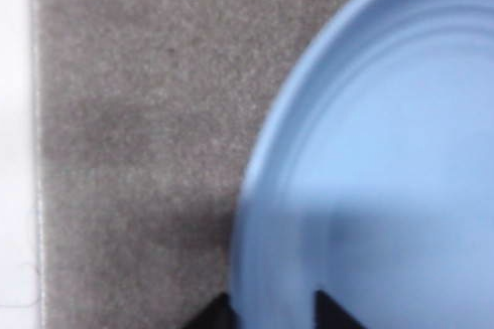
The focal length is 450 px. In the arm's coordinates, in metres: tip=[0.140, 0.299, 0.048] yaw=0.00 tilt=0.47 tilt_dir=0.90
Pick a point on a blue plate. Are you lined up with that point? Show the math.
Blue plate: pixel (424, 160)
Where the gripper would land: (272, 306)
Offset right in the picture ≈ 0.046 m
Offset up in the picture ≈ 0.042 m
Picture right, in the arm's axes = (cos(yaw), sin(yaw)) = (cos(0.00), sin(0.00)) = (1.000, 0.000)
Picture up, in the arm's axes = (-sin(yaw), cos(yaw)) = (0.000, 1.000)
Move = offset right * picture right + offset up * picture up = 0.046 * (1.000, 0.000) + 0.042 * (0.000, 1.000) = (0.046, 0.042) m
Goal = tip + move = (0.140, 0.299) + (0.046, 0.042) = (0.186, 0.341) m
Distance to move = sqrt(0.046^2 + 0.042^2) = 0.062 m
Lined up (within 0.02 m)? 0.062 >= 0.02, so no
